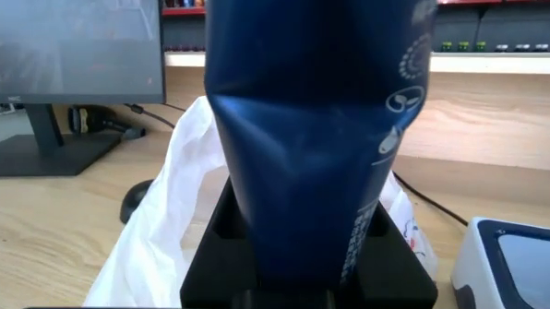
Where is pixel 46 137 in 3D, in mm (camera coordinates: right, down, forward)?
(-421, -31, 553)

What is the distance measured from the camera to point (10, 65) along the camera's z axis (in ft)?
1.574

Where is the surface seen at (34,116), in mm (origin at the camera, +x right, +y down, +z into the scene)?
(-430, -68, 537)

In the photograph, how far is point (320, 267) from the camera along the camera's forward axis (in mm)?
64

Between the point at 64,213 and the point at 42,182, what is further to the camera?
the point at 42,182

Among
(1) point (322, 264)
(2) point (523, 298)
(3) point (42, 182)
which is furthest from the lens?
(3) point (42, 182)

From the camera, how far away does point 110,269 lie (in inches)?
8.54

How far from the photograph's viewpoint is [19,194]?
422 millimetres

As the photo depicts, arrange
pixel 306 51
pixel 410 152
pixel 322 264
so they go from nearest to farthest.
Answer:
pixel 306 51
pixel 322 264
pixel 410 152

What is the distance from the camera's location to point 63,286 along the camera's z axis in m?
0.269

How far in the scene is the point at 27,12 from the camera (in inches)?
18.22

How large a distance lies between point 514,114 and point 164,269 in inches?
21.38

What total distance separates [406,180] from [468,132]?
0.140 metres

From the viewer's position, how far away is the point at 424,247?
283mm

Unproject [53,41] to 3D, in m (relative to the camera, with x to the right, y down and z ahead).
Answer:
(-0.353, -0.179, 0.480)

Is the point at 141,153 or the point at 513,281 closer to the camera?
the point at 513,281

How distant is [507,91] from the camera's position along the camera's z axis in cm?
47.0

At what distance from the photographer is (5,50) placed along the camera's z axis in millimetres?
472

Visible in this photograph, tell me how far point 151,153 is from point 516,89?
23.86 inches

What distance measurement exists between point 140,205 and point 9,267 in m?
0.148

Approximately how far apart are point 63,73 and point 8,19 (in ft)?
0.327

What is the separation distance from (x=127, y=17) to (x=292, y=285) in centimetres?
54.2

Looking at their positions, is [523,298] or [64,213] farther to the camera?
[64,213]
